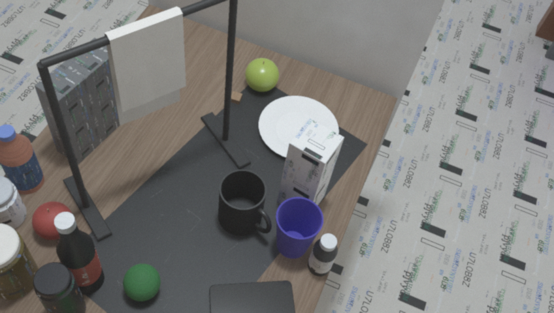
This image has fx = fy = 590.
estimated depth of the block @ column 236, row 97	136 cm.
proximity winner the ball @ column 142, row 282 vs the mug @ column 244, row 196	The ball.
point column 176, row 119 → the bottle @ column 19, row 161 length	35 cm.
